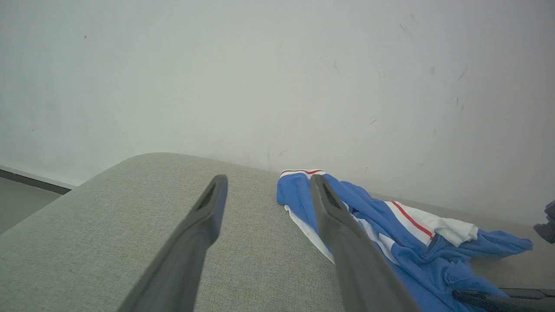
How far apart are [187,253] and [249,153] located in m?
0.539

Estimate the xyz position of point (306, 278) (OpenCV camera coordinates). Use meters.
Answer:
(0.034, 0.137, 0.230)

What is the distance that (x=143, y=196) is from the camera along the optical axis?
0.325 m

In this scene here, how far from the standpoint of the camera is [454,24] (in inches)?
15.87

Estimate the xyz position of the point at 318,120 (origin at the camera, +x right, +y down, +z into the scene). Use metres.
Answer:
(0.109, -0.078, 0.531)

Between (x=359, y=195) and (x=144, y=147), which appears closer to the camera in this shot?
(x=359, y=195)

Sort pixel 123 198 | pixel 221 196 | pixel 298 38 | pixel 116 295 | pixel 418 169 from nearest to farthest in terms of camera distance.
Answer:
pixel 221 196 < pixel 116 295 < pixel 123 198 < pixel 298 38 < pixel 418 169

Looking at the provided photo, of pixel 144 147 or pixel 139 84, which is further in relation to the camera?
pixel 144 147

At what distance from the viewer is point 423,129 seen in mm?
497

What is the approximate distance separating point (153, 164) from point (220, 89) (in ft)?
0.778

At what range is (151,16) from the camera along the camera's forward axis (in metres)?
0.487

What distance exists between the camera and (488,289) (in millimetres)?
204

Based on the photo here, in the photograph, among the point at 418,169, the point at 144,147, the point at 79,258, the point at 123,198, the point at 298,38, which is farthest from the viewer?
the point at 144,147

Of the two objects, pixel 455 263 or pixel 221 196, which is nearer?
pixel 221 196

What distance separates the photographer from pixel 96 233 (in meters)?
0.254

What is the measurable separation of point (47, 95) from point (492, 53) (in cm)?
115.7

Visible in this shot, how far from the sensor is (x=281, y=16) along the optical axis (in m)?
0.451

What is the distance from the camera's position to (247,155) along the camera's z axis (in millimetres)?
606

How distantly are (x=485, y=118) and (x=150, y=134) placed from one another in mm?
862

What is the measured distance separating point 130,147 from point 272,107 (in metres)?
0.468

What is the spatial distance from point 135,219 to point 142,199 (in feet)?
0.139

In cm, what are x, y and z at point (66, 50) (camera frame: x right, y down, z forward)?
(-56.1, -27.6, 54.6)

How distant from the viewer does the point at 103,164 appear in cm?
70.8
